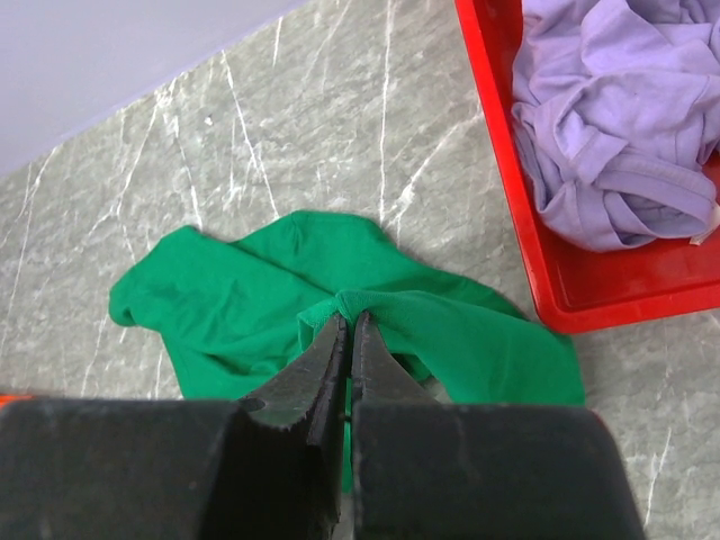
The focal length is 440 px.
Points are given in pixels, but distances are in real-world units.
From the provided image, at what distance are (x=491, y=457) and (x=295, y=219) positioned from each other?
1.506 ft

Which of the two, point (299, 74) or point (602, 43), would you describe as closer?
point (602, 43)

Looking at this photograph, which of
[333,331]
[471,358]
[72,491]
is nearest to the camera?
[72,491]

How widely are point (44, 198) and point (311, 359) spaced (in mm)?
787

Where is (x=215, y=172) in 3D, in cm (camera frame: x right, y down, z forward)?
(-18.9, -11.7, 54.2)

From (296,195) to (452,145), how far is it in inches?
6.96

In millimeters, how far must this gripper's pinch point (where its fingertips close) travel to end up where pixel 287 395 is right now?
70

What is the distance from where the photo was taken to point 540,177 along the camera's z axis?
0.329 m

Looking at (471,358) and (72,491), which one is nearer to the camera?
(72,491)

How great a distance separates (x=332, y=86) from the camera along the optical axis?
0.485m

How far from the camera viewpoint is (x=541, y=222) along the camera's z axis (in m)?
0.319

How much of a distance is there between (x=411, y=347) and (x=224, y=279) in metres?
0.376

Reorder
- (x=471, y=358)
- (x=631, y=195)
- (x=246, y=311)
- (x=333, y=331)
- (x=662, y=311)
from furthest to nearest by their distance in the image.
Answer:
(x=246, y=311), (x=631, y=195), (x=662, y=311), (x=471, y=358), (x=333, y=331)

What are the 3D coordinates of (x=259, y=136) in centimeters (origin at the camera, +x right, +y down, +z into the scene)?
(-12.9, -15.5, 52.0)

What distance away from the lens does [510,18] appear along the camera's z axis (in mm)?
389

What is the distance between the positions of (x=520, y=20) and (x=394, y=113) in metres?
0.138

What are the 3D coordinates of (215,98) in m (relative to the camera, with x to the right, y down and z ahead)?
(-0.195, -0.216, 0.559)

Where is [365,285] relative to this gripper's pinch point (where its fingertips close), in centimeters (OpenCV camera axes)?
(0.1, -0.2, 28.1)

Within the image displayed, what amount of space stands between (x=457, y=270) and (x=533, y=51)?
191mm

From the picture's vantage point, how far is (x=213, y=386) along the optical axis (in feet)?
1.627

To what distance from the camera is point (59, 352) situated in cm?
63.0

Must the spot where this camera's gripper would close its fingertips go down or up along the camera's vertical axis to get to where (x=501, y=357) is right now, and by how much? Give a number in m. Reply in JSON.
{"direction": "down", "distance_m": 0.030}

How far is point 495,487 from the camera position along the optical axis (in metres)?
0.030

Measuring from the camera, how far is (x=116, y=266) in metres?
0.600

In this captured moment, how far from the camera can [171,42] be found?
54.5 cm

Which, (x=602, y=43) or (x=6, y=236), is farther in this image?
(x=6, y=236)

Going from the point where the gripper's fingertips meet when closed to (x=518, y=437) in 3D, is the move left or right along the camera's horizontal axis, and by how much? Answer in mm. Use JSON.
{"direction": "right", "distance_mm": 16}
